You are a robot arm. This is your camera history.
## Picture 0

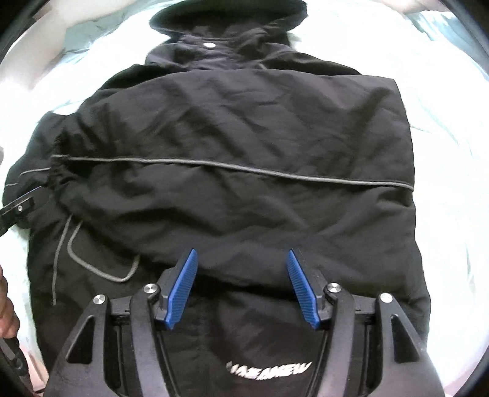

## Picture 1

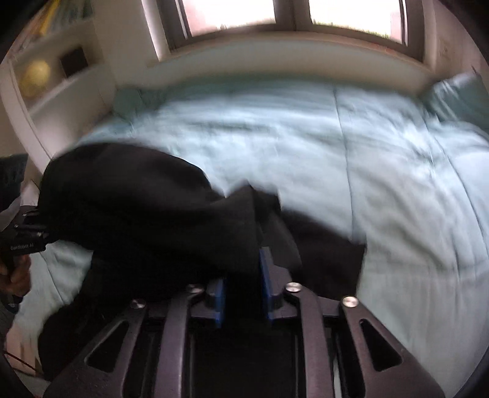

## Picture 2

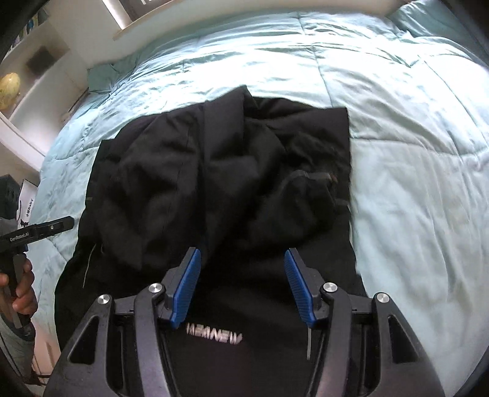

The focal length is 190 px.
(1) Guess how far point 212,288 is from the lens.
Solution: 17.1 centimetres.
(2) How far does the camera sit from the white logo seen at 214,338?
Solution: 14.9 centimetres.
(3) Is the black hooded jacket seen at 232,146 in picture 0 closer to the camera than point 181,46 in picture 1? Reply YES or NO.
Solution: YES.
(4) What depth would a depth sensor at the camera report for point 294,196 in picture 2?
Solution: 16.8 centimetres.
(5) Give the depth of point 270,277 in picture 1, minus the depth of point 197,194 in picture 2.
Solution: -9.4 centimetres.
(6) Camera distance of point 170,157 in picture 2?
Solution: 19.2 centimetres.
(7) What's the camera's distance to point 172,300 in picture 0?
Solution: 7.0 centimetres.
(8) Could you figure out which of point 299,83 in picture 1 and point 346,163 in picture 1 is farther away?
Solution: Point 299,83 in picture 1.
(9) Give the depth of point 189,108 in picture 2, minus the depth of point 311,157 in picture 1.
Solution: -14.0 centimetres.
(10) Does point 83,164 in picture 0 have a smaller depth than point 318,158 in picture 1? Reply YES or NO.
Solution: YES.
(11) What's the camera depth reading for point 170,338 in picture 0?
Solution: 12.1 centimetres.
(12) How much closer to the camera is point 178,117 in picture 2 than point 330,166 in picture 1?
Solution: 12.0 centimetres.
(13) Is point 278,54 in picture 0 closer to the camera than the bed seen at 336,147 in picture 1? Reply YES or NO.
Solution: YES.
